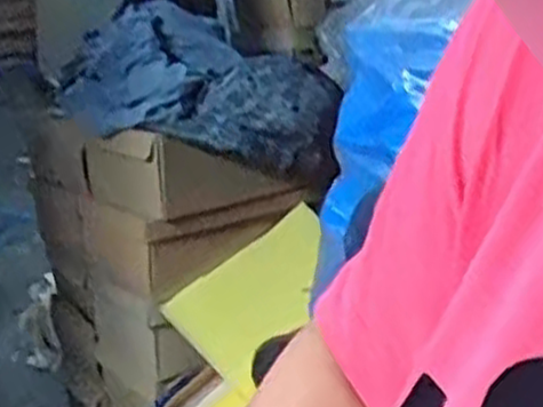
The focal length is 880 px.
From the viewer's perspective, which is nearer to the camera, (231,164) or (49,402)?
(231,164)

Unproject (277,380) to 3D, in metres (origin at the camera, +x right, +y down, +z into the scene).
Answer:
(0.002, 0.072, 0.359)

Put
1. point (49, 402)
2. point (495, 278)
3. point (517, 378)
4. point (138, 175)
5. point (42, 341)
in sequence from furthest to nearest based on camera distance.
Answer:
point (42, 341), point (49, 402), point (138, 175), point (495, 278), point (517, 378)

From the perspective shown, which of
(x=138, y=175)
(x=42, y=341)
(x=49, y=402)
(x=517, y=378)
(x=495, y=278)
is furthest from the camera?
(x=42, y=341)

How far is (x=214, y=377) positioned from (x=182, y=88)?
1.162 ft

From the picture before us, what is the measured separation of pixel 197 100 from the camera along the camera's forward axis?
1.059 meters

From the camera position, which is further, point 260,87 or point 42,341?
point 42,341

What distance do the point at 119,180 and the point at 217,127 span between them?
13.2 centimetres

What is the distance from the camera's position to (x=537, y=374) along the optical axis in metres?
0.197

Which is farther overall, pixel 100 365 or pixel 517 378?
pixel 100 365

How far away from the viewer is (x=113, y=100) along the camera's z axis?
1048 millimetres

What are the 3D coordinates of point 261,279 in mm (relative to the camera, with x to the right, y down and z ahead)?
(-13, 100, 1163)

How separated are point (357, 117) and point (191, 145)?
0.265 meters

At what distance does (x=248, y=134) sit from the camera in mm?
1033

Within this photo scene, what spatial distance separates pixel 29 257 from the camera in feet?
7.090

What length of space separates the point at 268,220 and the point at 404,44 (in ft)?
1.303

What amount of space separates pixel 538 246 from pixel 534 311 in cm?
1.7

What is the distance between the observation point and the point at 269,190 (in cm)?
110.5

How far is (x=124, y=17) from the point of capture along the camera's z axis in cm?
112.0

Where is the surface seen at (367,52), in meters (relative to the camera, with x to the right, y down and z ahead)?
(0.090, -0.143, 0.829)

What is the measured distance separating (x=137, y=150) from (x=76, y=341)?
359mm

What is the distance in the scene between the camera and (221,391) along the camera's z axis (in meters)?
1.093

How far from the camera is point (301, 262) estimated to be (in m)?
1.194
